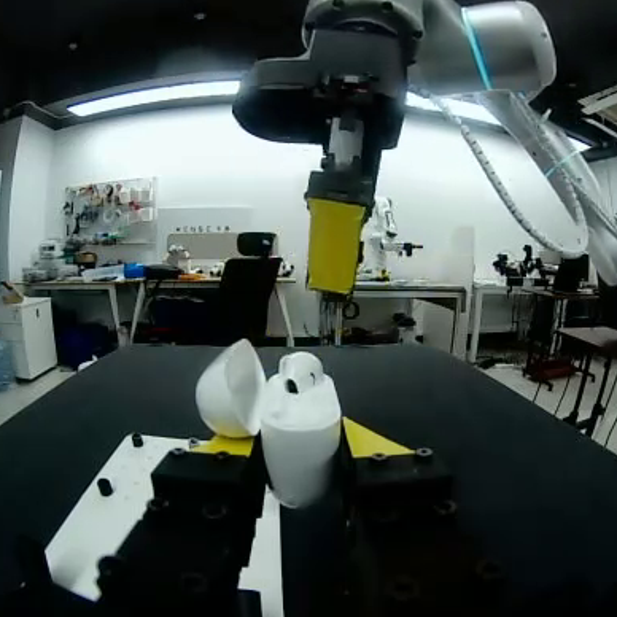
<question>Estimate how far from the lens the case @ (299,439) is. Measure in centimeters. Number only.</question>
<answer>10.0</answer>
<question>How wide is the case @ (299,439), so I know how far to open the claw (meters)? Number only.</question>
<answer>0.027</answer>
